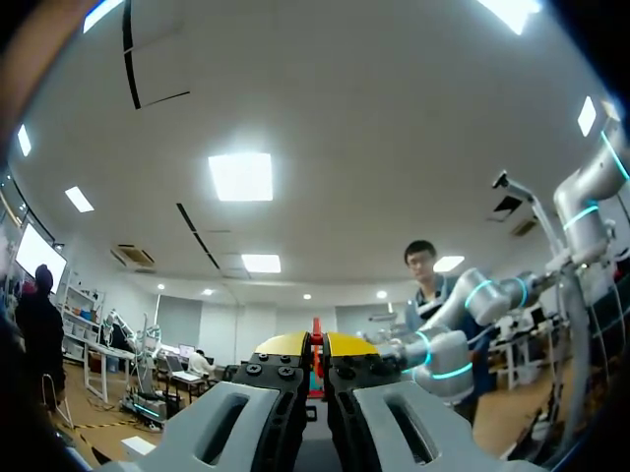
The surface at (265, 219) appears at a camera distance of two hundred forty-five centimetres.
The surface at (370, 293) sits four hundred sixty-eight centimetres from the camera.
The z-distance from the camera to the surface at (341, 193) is two hundred sixteen centimetres.
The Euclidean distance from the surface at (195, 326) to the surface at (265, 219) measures four hundred thirty-seven centimetres.
